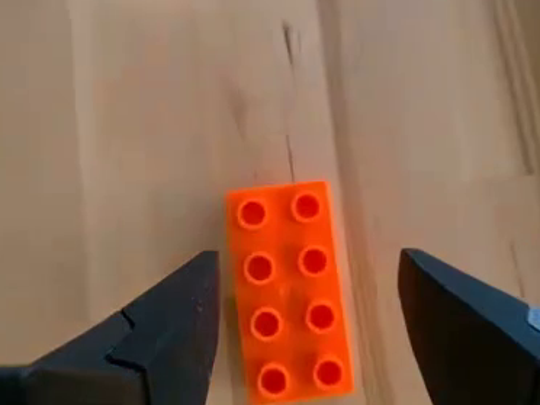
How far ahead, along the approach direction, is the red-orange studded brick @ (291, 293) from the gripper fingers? 2.2 centimeters
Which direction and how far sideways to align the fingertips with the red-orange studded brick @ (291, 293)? Left 0.4 centimeters
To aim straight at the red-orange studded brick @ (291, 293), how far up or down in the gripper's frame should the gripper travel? Down 2.1 centimeters
